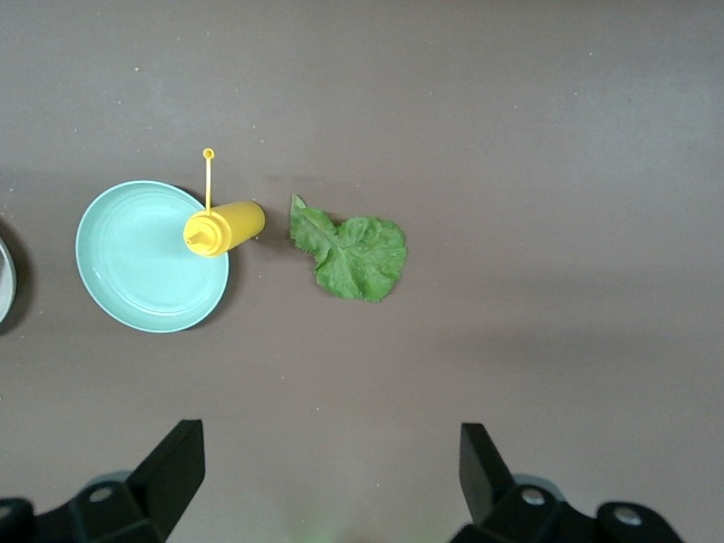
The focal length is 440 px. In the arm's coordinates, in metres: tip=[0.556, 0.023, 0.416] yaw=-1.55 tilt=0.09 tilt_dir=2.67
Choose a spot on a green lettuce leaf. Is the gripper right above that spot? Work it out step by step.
Green lettuce leaf: pixel (360, 255)
Where the gripper would land: (366, 258)
Offset right in the picture ≈ -0.008 m
Offset up in the picture ≈ 0.005 m
Picture right, in the arm's axes = (cos(yaw), sin(yaw)) = (cos(-1.55), sin(-1.55)) = (0.021, -1.000)
Picture up, in the arm's axes = (-sin(yaw), cos(yaw)) = (1.000, 0.021)
Move = offset right × picture right + offset up × picture up = -0.008 × (0.021, -1.000) + 0.005 × (1.000, 0.021) = (0.005, 0.008) m
New position = tip + move = (0.556, 0.023) + (0.005, 0.008) = (0.561, 0.031) m
Length of the move = √(0.005² + 0.008²) = 0.009 m
Lined up (within 0.02 m)? 0.009 < 0.02, so yes
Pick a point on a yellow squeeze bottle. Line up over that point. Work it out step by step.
Yellow squeeze bottle: pixel (215, 231)
Where the gripper would land: (366, 258)
Offset right in the picture ≈ -0.141 m
Offset up in the picture ≈ 0.051 m
Picture right, in the arm's axes = (cos(yaw), sin(yaw)) = (cos(-1.55), sin(-1.55)) = (0.021, -1.000)
Picture up, in the arm's axes = (-sin(yaw), cos(yaw)) = (1.000, 0.021)
Move = offset right × picture right + offset up × picture up = -0.141 × (0.021, -1.000) + 0.051 × (1.000, 0.021) = (0.048, 0.142) m
New position = tip + move = (0.556, 0.023) + (0.048, 0.142) = (0.604, 0.165) m
Length of the move = √(0.048² + 0.142²) = 0.150 m
Lined up to begin with (within 0.02 m)? 0.150 ≥ 0.02, so no
